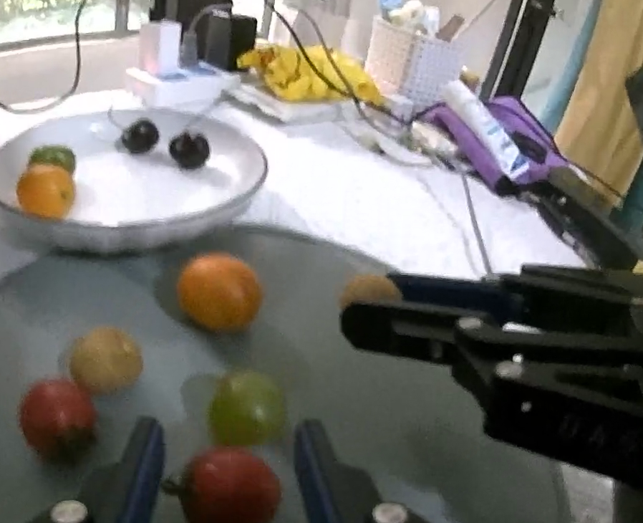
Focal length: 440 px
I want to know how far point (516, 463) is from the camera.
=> 18.3 centimetres
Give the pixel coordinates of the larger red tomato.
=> (229, 491)
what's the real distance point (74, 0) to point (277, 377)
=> 173.6 centimetres
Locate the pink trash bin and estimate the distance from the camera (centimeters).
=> not found
